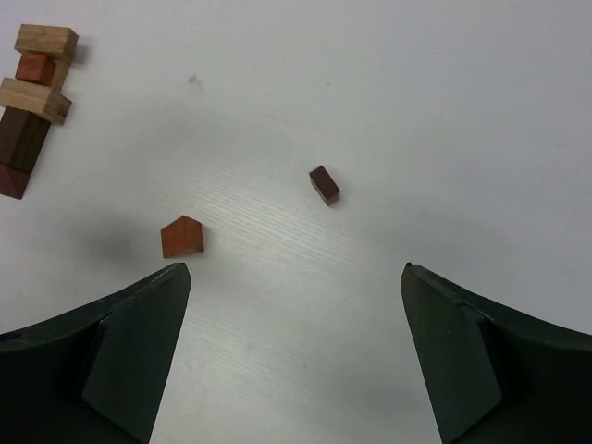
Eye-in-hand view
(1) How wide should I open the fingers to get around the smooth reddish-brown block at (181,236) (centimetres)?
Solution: Somewhere near 3.7 centimetres.
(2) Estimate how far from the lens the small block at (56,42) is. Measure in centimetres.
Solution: Its depth is about 37.6 centimetres.
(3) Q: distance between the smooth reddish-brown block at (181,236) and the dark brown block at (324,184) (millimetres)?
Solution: It's about 138 millimetres.
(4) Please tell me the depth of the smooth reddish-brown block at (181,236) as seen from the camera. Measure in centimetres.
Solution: Around 33.4 centimetres.
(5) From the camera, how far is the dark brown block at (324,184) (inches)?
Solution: About 12.5 inches.
